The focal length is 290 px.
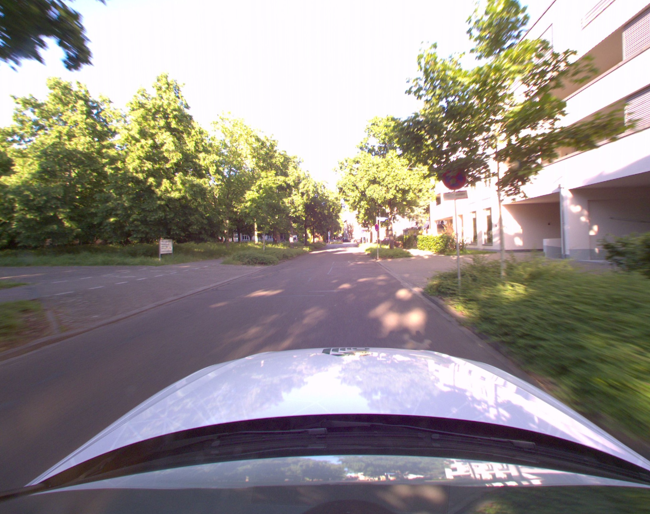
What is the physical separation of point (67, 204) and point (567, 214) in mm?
33333

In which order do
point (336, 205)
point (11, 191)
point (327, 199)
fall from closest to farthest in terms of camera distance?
point (11, 191) < point (327, 199) < point (336, 205)

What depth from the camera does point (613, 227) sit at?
14012 mm

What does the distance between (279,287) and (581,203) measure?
15.7m

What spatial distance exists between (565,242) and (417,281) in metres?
10.4

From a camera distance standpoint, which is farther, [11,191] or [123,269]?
[11,191]

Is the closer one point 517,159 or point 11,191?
point 517,159

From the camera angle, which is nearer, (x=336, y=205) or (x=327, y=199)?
(x=327, y=199)

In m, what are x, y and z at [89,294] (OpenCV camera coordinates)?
(-6.46, 1.00, 8.52)

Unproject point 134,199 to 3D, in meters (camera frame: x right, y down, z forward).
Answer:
(-11.63, -3.56, 18.37)

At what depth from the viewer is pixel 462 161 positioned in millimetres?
5609

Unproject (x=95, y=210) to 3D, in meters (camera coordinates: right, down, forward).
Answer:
(-16.77, -3.42, 22.25)

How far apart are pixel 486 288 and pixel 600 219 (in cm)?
1391

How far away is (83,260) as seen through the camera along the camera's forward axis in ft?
59.1

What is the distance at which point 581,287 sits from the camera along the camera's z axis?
3857 mm

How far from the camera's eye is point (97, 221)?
64.1ft

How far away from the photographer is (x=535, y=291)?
4.28 meters

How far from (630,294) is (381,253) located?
61.3 ft

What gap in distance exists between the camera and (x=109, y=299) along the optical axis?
817 cm

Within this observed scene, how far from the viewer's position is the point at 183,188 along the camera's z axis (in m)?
19.3

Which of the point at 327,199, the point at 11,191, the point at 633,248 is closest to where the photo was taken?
the point at 633,248

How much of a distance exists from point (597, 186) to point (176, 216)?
2401 cm

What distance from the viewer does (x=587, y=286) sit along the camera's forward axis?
13.2ft
